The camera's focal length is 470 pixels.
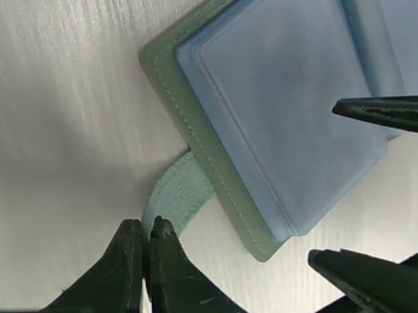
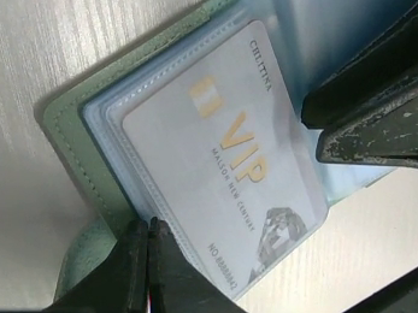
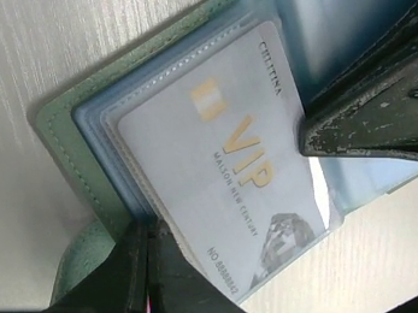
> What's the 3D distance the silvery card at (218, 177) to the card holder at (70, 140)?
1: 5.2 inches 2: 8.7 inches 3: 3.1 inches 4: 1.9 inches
4
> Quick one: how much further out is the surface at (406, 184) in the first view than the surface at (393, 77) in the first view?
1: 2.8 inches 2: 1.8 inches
2
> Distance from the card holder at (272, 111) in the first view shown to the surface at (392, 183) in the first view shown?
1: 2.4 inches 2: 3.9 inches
2
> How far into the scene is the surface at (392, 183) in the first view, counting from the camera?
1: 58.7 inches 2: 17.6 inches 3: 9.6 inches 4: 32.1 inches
3
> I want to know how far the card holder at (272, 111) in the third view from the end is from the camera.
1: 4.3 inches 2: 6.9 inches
2
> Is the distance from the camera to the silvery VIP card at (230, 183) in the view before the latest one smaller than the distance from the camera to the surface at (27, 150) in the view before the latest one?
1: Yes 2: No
2
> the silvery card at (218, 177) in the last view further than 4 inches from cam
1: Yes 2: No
1
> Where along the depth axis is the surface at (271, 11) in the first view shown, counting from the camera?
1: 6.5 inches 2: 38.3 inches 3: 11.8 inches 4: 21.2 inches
1
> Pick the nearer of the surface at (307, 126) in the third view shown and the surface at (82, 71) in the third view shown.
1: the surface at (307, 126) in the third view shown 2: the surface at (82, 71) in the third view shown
2
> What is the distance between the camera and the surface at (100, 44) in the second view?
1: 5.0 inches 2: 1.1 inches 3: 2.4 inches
1
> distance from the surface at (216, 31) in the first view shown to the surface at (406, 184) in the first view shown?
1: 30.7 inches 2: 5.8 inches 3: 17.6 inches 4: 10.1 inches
2
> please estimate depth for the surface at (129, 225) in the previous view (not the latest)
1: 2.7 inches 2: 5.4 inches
2
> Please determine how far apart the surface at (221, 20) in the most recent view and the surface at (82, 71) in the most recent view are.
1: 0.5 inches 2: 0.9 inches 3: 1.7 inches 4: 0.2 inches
3
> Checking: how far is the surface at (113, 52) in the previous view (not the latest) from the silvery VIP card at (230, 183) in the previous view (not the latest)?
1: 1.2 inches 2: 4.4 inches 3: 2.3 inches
3
